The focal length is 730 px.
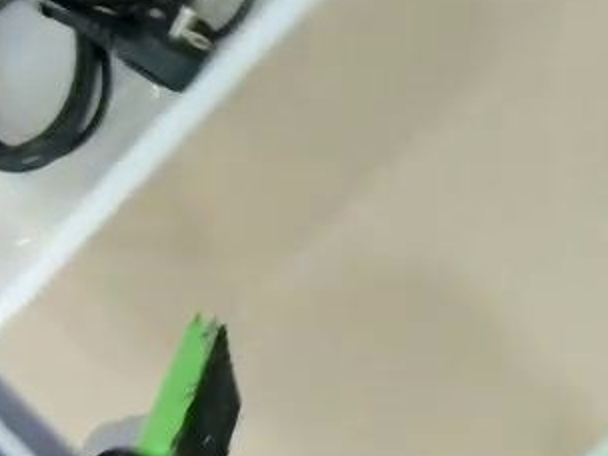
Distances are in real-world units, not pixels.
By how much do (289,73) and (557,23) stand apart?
0.156m

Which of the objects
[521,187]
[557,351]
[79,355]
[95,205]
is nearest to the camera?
[95,205]

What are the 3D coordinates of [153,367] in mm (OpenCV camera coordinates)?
(-100, 91, 466)

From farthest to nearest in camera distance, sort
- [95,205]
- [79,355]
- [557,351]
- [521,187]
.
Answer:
1. [79,355]
2. [557,351]
3. [521,187]
4. [95,205]

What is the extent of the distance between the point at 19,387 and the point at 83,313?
0.084 m

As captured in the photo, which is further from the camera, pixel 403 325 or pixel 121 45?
pixel 403 325

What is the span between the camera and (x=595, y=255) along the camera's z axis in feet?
1.371

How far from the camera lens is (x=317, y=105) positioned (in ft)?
1.338

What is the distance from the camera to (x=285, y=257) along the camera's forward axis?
1.429 ft

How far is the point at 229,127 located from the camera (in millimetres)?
416

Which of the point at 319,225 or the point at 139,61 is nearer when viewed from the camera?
the point at 139,61

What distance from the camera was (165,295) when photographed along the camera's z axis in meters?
0.450

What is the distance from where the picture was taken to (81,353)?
468mm

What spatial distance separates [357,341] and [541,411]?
0.433 ft

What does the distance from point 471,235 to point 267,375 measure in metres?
0.157

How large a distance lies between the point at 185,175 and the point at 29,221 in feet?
0.339

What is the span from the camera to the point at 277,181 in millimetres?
423

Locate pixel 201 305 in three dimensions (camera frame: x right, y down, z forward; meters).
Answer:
(-0.065, 0.048, 0.450)

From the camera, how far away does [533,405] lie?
45.1 centimetres

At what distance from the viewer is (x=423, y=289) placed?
17.07 inches

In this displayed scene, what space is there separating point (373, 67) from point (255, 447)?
0.261 m

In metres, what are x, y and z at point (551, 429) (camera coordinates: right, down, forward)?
(0.160, 0.138, 0.455)

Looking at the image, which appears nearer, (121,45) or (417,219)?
(121,45)
